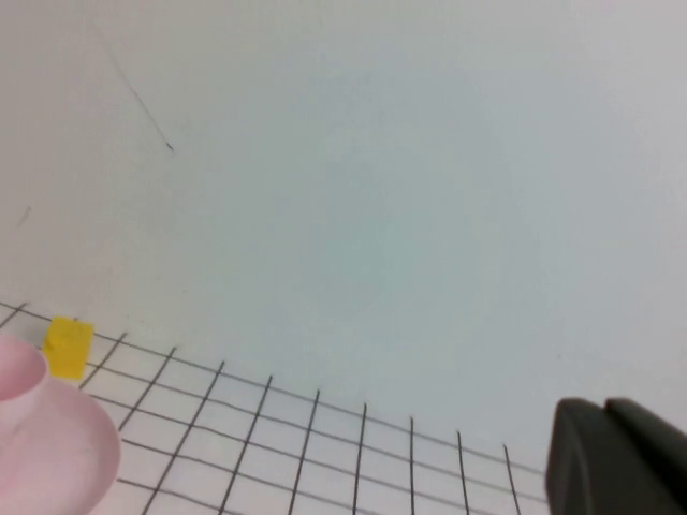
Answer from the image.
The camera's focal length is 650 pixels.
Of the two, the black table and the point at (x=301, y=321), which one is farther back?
Not in frame

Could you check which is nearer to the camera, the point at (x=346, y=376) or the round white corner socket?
Round white corner socket not visible

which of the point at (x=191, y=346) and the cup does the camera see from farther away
point at (x=191, y=346)

